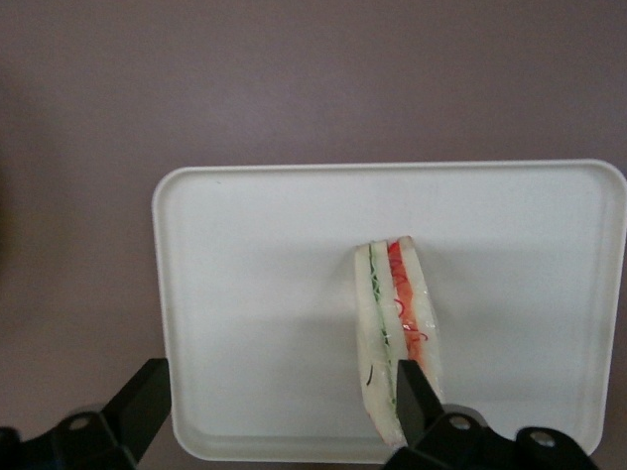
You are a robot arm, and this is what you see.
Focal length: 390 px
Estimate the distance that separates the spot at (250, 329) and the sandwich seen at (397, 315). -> about 145 mm
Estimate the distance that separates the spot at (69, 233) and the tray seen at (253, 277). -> about 166 mm
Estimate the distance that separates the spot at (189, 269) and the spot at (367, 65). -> about 221 mm
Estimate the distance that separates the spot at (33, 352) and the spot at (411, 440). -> about 375 mm
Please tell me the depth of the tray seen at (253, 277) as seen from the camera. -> about 328 mm
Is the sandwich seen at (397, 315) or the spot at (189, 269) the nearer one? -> the sandwich seen at (397, 315)
